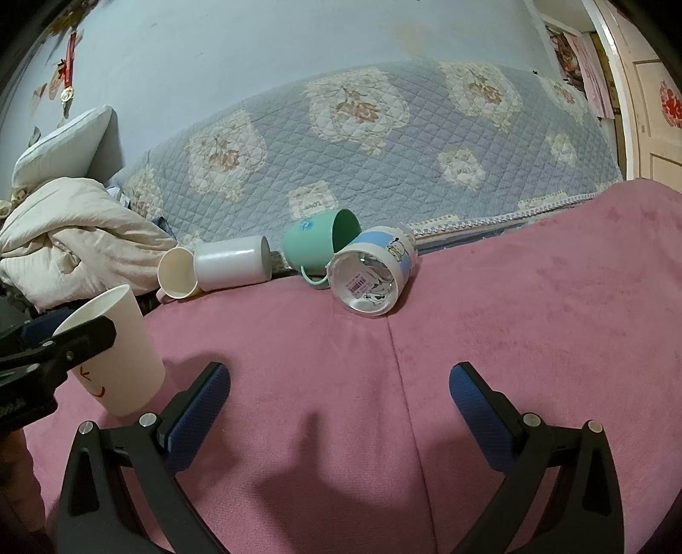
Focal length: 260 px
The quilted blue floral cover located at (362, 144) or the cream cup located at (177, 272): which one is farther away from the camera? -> The quilted blue floral cover
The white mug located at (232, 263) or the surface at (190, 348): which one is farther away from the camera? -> The white mug located at (232, 263)
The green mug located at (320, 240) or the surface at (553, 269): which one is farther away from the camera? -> The green mug located at (320, 240)
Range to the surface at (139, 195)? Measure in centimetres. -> About 49.5 centimetres
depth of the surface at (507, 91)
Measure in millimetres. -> About 364 millimetres
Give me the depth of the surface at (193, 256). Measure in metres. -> About 0.359 metres
